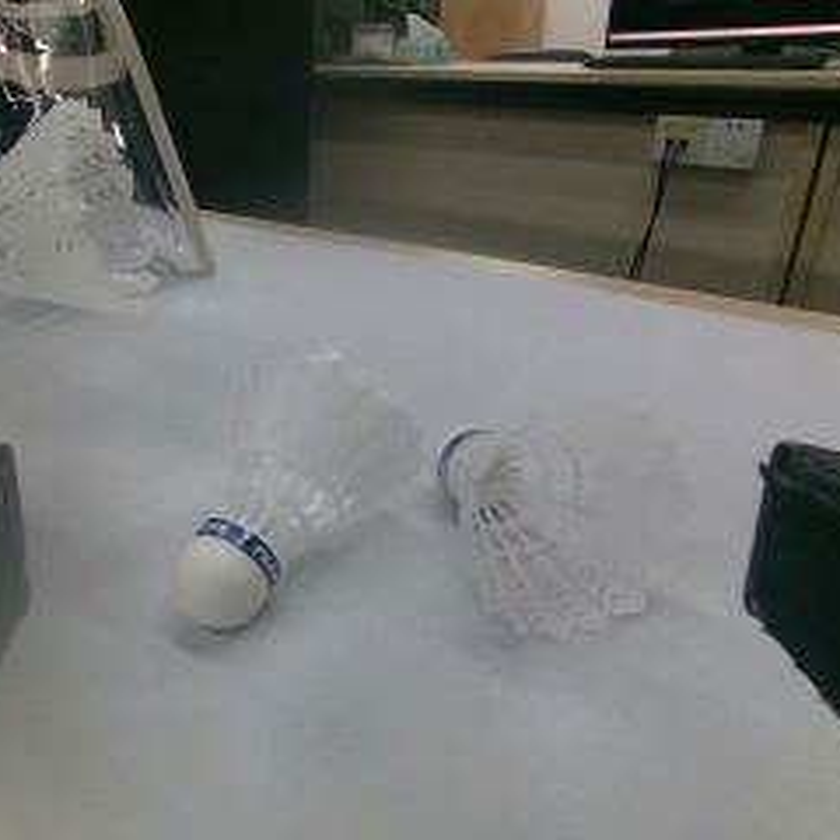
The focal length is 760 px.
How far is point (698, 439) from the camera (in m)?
0.29
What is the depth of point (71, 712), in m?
0.18
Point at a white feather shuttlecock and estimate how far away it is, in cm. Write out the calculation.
Pixel: (47, 208)
Opposite edges: (38, 296), (54, 108)
Size in the image = sqrt((54 - 38)^2 + (296 - 108)^2) = 189 px
Actual size: about 5.2 cm
Depth = focal length * actual size / size in the image = 760 * 5.2 / 189 = 20.9 cm
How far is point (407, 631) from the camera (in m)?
0.20
